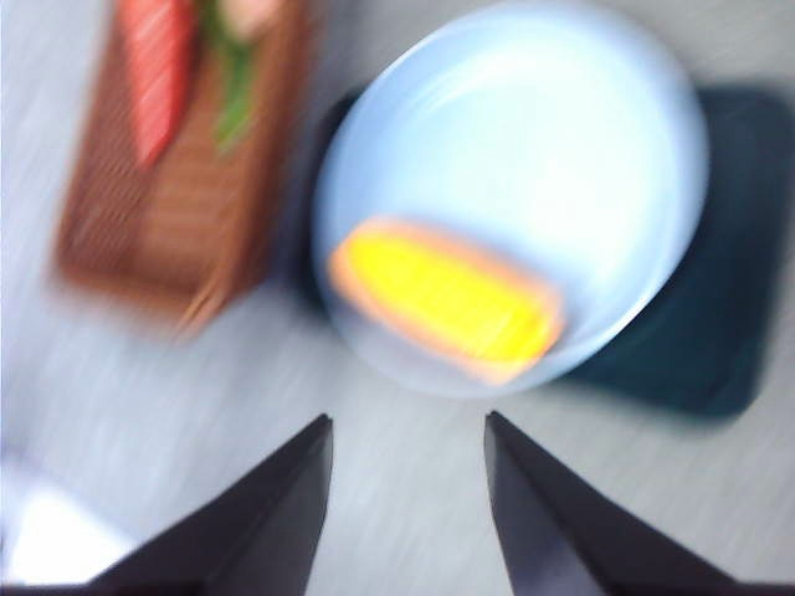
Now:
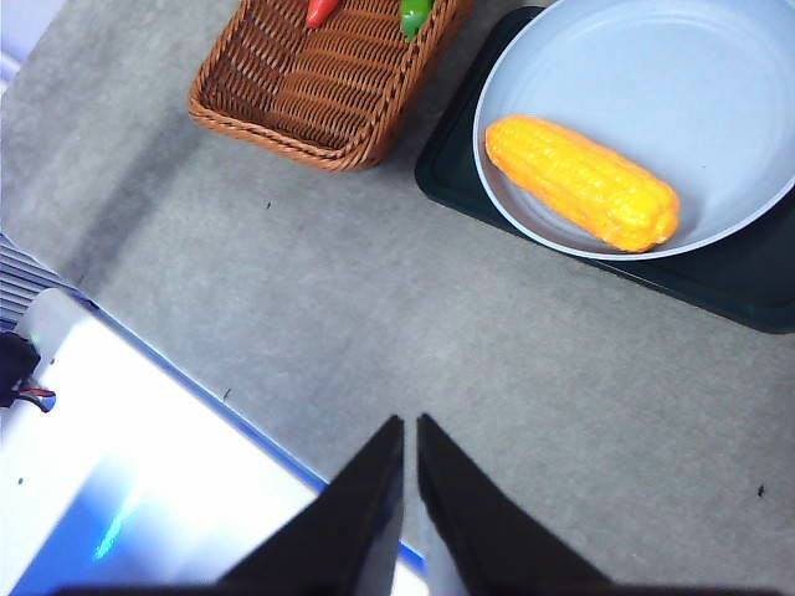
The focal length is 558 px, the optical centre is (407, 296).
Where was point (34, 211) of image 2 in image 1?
out of view
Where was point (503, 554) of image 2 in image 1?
on the gripper
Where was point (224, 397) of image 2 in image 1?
hidden
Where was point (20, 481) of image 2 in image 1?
out of view
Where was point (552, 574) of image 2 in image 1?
on the gripper
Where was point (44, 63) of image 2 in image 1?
out of view
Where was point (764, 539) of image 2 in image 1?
out of view
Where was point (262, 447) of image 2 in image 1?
out of view
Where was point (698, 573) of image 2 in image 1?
out of view
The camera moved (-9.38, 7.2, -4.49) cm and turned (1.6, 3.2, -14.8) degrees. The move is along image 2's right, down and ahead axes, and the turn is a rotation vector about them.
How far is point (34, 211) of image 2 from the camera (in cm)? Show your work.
In image 1: out of view, so can't triangulate
Estimated depth ≈ 59.2 cm
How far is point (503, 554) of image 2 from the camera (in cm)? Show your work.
In image 1: it moves with the camera, so can't triangulate
Estimated depth ≈ 7.0 cm
